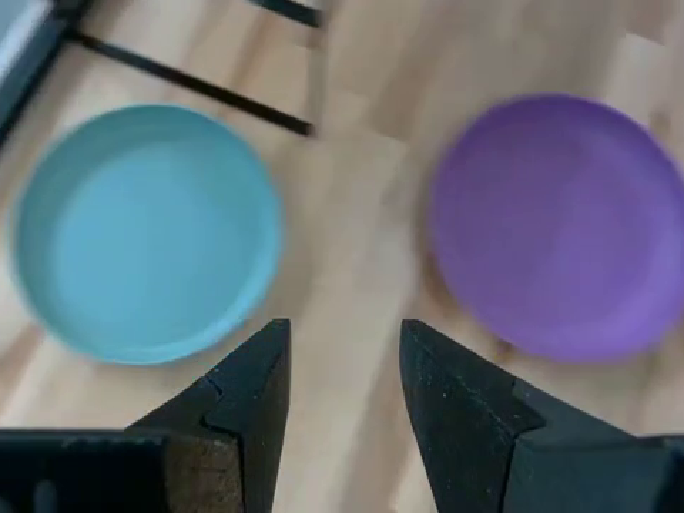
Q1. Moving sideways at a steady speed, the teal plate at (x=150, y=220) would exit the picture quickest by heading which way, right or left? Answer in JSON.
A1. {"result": "left"}

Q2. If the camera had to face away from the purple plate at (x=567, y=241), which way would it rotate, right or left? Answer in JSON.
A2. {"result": "left"}

